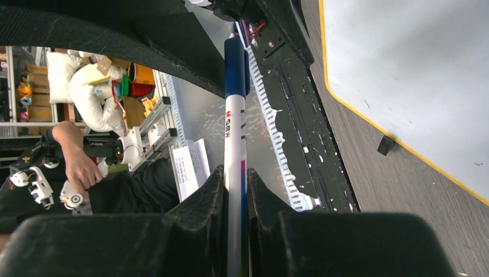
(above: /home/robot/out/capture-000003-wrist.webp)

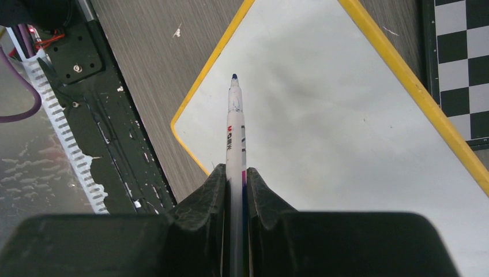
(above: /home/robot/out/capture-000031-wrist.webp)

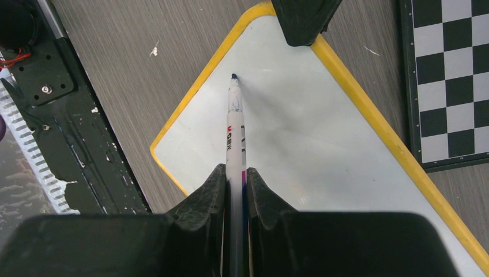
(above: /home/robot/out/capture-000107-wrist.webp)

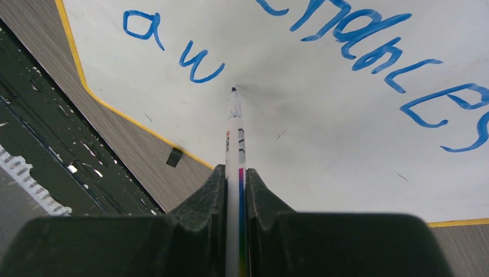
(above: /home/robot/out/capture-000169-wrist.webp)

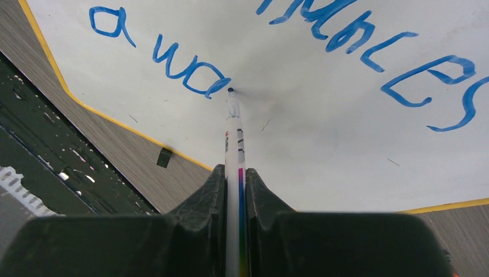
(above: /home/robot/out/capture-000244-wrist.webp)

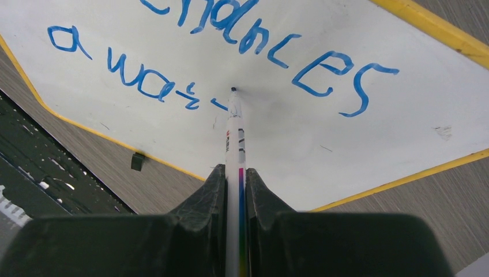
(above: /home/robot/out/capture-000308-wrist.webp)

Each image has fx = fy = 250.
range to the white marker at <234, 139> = 130mm
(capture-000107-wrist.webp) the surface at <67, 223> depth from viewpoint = 34mm
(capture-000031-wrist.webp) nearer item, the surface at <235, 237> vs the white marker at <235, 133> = the surface at <235, 237>
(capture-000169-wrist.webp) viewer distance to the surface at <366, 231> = 33mm
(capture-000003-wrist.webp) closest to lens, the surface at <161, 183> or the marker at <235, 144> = the marker at <235, 144>
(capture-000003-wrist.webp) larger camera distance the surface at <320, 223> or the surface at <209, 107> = the surface at <209, 107>
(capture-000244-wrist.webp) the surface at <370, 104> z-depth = 137mm
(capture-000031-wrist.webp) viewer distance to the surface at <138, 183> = 386mm
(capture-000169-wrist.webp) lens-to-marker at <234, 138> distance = 131mm
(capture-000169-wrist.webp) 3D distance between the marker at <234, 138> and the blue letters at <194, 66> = 77mm
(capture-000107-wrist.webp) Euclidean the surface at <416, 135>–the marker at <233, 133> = 319mm
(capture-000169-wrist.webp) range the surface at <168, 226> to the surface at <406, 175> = 188mm
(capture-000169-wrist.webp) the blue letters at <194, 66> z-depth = 180mm
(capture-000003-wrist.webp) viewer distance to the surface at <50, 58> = 3032mm
